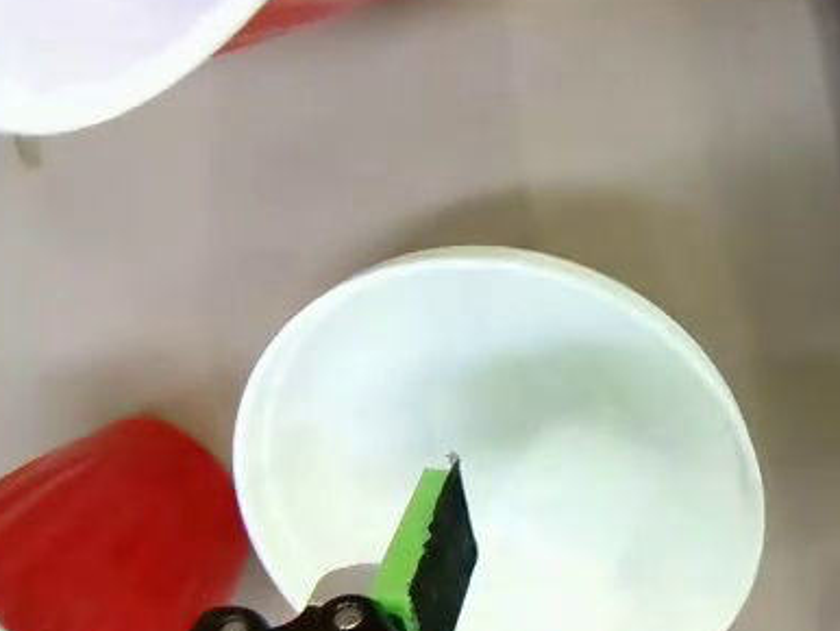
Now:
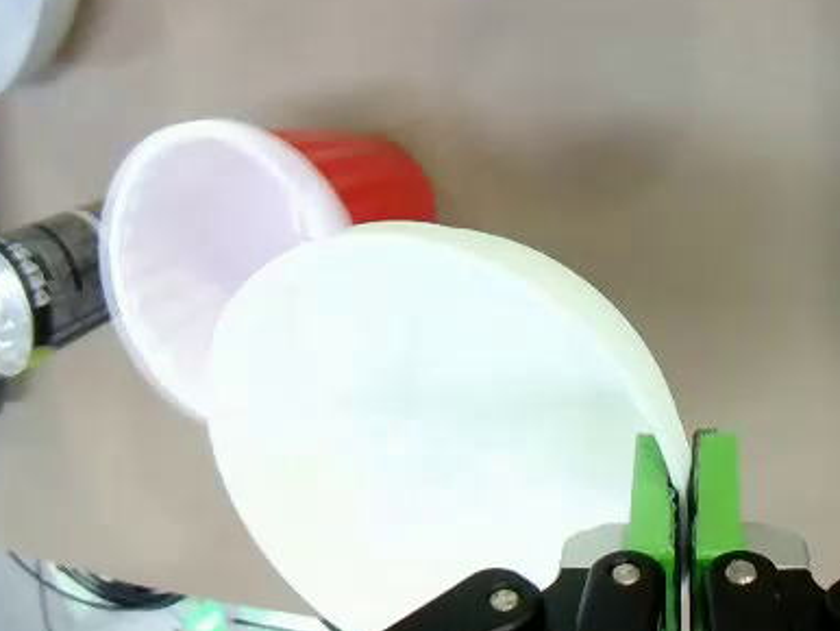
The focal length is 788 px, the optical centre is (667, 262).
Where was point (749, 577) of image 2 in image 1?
on the gripper
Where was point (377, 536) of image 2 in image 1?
out of view
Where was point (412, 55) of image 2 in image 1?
[173, 342]
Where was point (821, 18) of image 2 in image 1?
[730, 217]
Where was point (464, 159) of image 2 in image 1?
hidden
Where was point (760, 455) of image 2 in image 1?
out of view
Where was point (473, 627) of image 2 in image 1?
on the gripper
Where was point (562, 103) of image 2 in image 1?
hidden
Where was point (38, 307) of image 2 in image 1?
out of view
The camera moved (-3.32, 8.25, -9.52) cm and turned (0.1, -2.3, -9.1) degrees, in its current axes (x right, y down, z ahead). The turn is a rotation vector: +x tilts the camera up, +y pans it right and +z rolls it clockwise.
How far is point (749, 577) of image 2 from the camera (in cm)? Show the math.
In image 1: it moves with the camera, so can't triangulate
Depth ≈ 10.3 cm
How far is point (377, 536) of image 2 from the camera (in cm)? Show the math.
In image 1: out of view, so can't triangulate
Depth ≈ 16.2 cm
